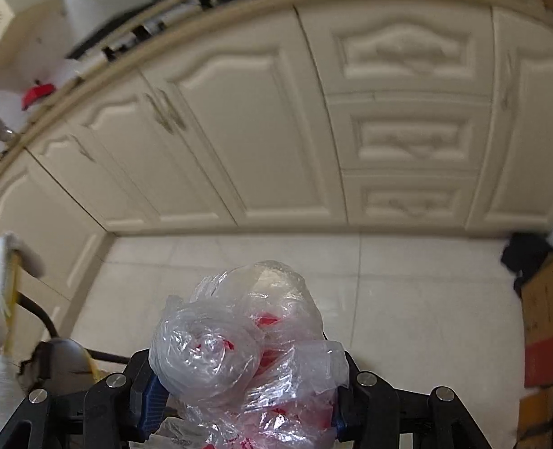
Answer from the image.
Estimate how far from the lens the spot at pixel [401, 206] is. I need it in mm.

786 mm.

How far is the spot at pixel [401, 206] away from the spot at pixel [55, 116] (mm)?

1165 mm.

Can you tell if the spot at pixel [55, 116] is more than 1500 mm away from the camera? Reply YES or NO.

NO.

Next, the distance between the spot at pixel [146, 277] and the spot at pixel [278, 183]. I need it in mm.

724 mm.

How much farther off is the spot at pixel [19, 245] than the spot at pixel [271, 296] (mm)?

176 mm.

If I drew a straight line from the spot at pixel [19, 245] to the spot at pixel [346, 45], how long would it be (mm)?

670 mm.

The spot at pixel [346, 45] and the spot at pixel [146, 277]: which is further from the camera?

The spot at pixel [146, 277].

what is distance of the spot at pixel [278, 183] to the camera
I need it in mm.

823 mm.

